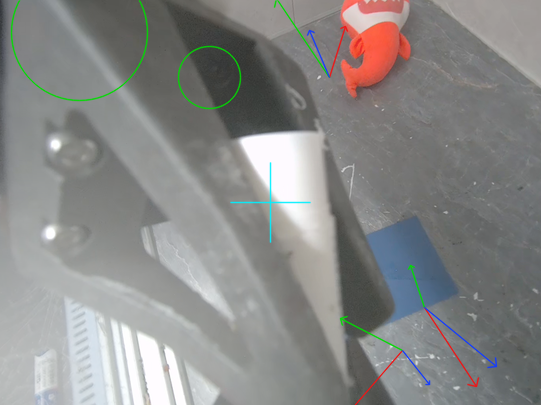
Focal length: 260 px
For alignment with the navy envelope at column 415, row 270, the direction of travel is right.
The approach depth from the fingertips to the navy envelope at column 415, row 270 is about 21.7 cm.
